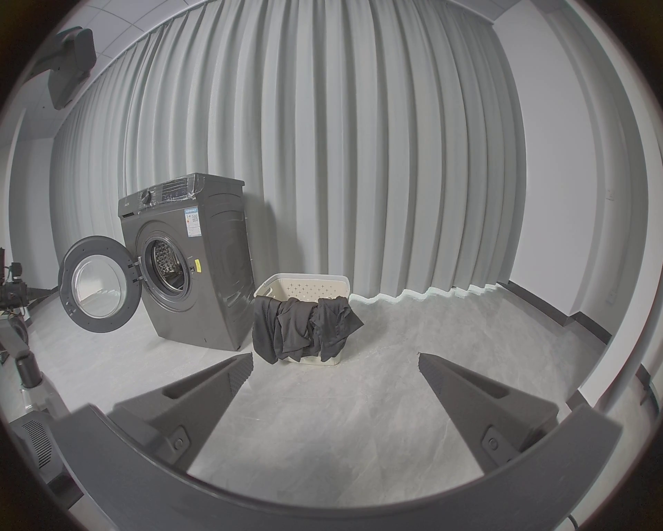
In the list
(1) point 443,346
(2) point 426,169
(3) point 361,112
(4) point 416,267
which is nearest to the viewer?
(1) point 443,346

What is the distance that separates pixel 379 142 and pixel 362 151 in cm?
11.9

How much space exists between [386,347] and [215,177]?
3.686 feet

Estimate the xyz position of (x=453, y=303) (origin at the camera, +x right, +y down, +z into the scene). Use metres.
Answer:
(0.927, 0.286, 1.191)

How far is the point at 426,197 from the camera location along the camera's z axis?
1.091m

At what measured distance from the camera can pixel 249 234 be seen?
1.090m

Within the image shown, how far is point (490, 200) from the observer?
106.9 cm

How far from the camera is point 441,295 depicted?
1313mm

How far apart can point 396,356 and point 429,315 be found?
1.484 feet

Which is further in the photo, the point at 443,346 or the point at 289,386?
the point at 443,346

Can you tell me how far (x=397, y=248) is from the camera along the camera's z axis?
1.179m

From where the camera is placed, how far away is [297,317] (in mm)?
622

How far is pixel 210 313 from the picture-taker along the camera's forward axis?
0.708m

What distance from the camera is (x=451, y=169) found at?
40.23 inches

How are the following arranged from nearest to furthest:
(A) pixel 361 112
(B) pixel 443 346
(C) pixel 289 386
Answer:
(C) pixel 289 386 → (B) pixel 443 346 → (A) pixel 361 112

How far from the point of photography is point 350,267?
1233mm

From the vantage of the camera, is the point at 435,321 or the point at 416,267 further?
the point at 416,267

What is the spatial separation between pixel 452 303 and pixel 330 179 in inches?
49.14

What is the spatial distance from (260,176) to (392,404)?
4.553 feet

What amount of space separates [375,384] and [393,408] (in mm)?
127

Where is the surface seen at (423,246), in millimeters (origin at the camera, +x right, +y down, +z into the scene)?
(658, -138, 1197)

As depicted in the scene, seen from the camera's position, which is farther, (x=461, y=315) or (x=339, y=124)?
(x=461, y=315)

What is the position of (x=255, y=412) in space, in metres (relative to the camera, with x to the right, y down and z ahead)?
(-0.284, 0.546, 0.520)
